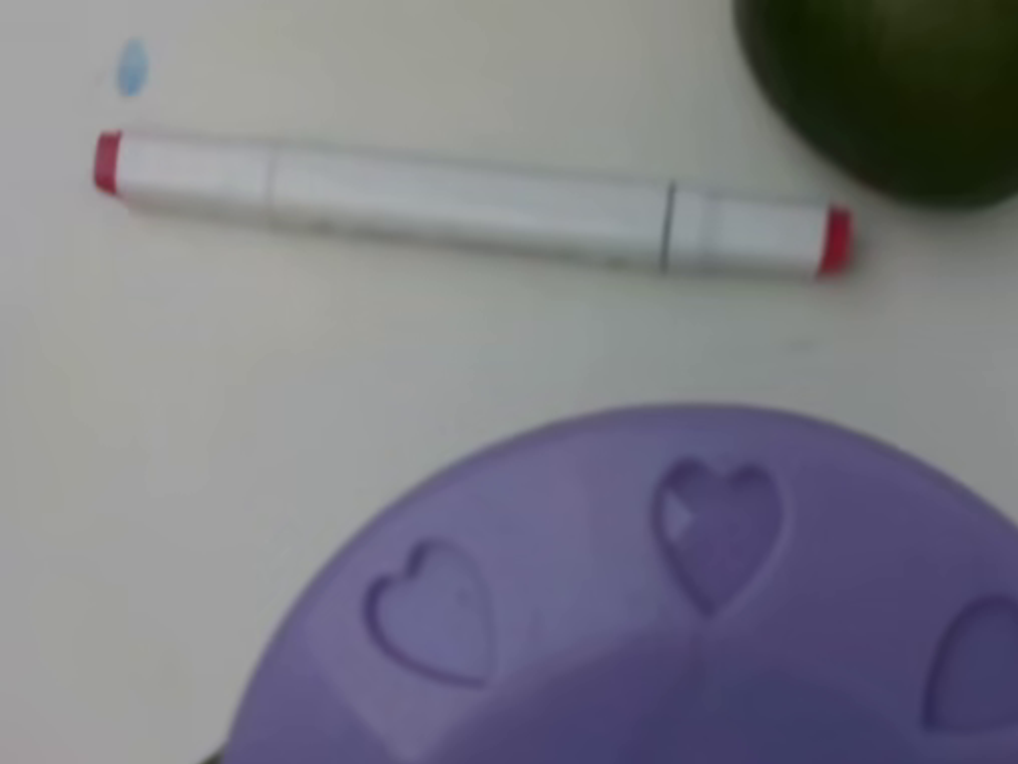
object width the white red-tipped marker:
16mm
the white red-tipped marker measured length:
153mm
the white red-tipped marker depth (from camera):
243mm
